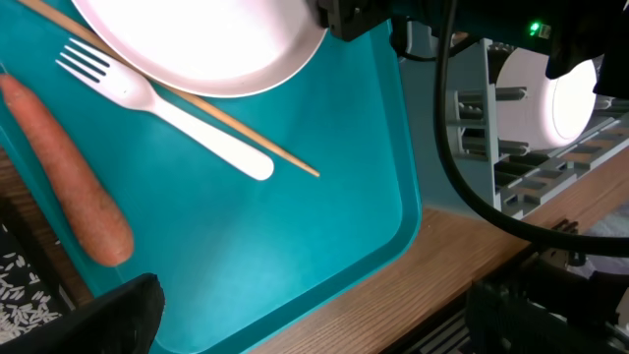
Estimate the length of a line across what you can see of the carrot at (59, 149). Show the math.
True span ≈ 12.1 cm
Endpoints: (27, 88), (119, 263)
Span in the image = √((119 - 27)² + (263 - 88)²) = 198 px
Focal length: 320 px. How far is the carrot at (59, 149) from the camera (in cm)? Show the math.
Distance from the camera = focal length × true span / span in the image = 320 × 12.1 / 198 = 19.6 cm
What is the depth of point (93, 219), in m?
0.20
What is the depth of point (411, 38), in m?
0.29
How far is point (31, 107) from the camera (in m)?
0.19
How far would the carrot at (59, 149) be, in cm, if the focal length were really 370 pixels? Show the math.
Distance from the camera = focal length × true span / span in the image = 370 × 12.1 / 198 = 22.6 cm
